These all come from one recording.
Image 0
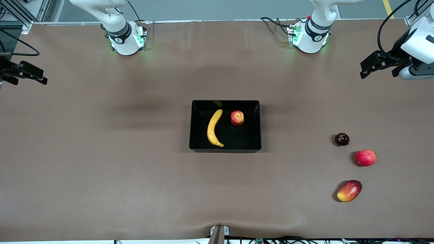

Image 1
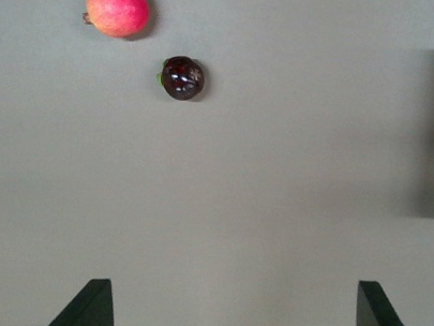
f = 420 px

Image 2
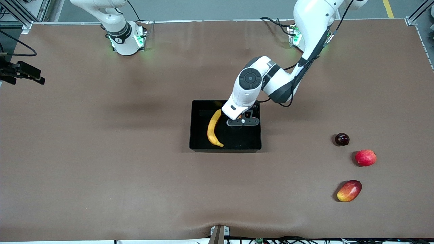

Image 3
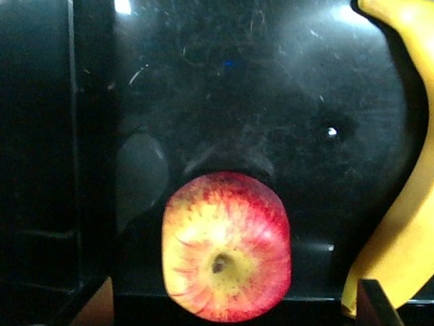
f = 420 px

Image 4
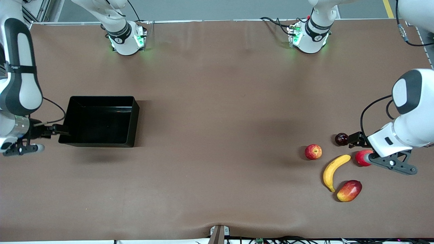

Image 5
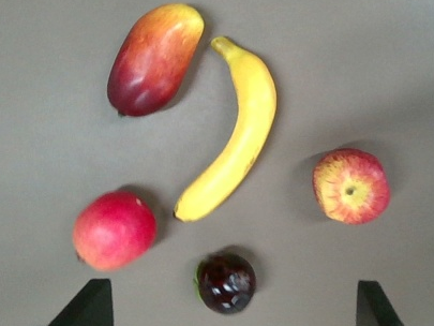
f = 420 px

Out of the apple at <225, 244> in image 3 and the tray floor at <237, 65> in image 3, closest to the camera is the apple.
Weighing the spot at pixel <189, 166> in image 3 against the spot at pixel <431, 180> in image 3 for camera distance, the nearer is the spot at pixel <431, 180> in image 3.
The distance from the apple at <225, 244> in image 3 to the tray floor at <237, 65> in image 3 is 10.1 centimetres.
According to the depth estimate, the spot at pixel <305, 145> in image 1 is 61.0 centimetres from the camera.
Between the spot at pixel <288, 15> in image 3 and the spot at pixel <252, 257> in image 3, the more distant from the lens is the spot at pixel <288, 15> in image 3.
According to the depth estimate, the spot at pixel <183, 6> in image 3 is 22.6 centimetres from the camera.
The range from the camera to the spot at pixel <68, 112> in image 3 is 24.0 centimetres.
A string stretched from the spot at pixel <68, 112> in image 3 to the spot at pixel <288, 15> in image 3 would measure 13.4 centimetres.
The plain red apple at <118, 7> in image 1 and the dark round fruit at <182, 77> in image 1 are 12.1 centimetres apart.
